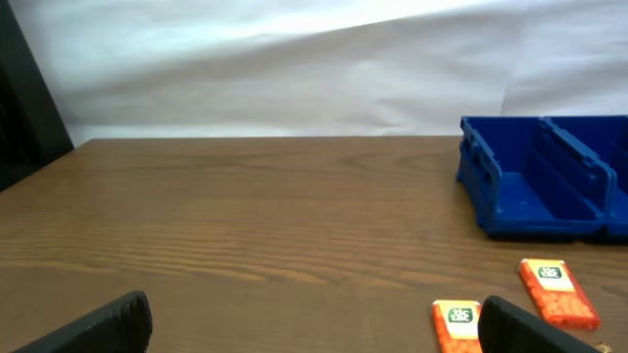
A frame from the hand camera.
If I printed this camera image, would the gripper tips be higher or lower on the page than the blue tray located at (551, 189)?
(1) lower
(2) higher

1

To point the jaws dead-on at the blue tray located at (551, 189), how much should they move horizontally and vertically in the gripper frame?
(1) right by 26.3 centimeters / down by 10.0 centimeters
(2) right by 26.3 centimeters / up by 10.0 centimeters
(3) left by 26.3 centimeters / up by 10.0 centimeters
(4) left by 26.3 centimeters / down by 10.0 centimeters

1

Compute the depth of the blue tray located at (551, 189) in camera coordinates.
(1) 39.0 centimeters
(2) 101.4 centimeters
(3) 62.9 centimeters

1

